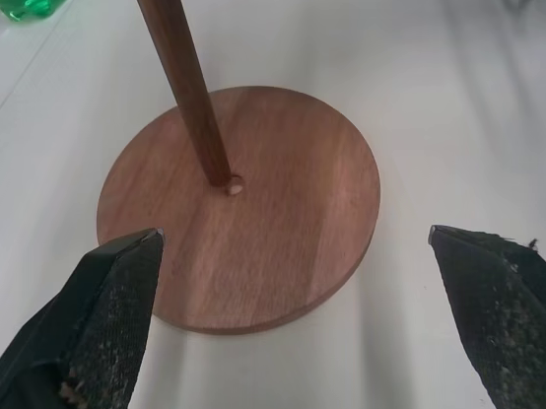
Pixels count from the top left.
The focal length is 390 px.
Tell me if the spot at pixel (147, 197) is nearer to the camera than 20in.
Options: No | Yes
Yes
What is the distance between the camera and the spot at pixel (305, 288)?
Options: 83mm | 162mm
162mm
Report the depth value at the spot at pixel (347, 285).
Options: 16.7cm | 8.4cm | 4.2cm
16.7cm
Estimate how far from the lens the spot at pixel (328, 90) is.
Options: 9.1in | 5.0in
9.1in
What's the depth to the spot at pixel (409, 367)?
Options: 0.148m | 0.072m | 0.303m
0.148m
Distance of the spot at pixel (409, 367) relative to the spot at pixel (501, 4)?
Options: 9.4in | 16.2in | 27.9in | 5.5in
9.4in
